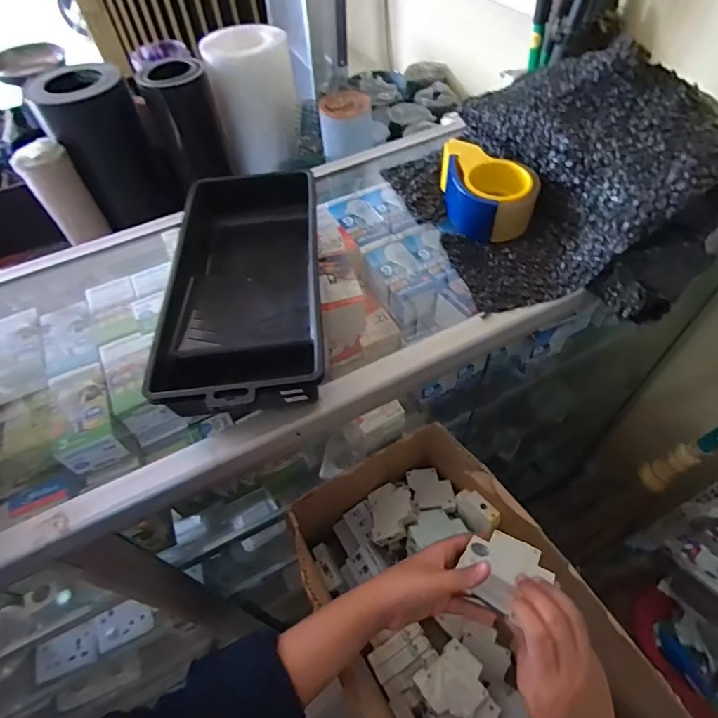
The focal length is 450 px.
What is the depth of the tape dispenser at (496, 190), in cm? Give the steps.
Opposite edges: (478, 146), (478, 241)
Physical span ≈ 12.2 cm
Apparent span = 241 − 146 = 95 px
Distance from the camera = focal length × physical span / apparent span = 450 × 12.2 / 95 = 57.8 cm
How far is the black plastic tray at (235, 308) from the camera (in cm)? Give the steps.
Opposite edges: (233, 177), (233, 413)
Physical span ≈ 26.2 cm
Apparent span = 413 − 177 = 236 px
Distance from the camera = focal length × physical span / apparent span = 450 × 26.2 / 236 = 50.0 cm
